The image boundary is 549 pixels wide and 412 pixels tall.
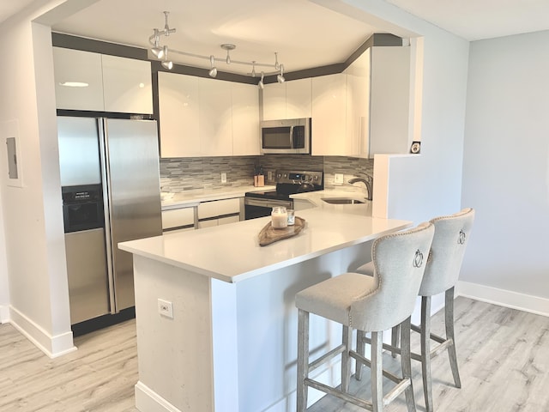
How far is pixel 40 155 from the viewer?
9.10ft

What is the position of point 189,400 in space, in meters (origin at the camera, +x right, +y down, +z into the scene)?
(-0.41, 0.93, 2.02)

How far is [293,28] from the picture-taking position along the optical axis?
3.03 meters

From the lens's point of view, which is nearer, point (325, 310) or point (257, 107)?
point (325, 310)

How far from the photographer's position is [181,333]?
78.6 inches

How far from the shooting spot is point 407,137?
3.07m

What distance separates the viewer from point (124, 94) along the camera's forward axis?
354 centimetres

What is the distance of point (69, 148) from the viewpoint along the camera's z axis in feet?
9.87

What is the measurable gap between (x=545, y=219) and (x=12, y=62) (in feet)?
14.0

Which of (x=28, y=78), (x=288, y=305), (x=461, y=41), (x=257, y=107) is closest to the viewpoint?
(x=288, y=305)

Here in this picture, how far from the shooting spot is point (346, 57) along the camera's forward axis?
4.01 metres

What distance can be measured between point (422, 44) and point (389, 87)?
0.36m

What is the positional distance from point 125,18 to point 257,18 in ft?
2.92

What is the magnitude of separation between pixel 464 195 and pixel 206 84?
2792 millimetres

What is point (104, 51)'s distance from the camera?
135 inches

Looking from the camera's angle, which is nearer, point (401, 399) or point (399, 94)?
point (401, 399)

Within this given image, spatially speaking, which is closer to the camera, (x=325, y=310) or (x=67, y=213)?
(x=325, y=310)

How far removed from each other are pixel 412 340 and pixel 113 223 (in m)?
2.44

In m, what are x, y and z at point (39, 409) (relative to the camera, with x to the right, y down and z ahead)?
(-1.31, 1.14, 2.35)

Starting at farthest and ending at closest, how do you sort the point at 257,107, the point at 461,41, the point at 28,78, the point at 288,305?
the point at 257,107, the point at 461,41, the point at 28,78, the point at 288,305

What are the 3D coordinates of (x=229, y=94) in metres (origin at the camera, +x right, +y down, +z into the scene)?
(-0.50, -1.24, 4.68)

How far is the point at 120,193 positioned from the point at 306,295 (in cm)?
195

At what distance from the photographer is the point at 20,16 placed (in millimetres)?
2770
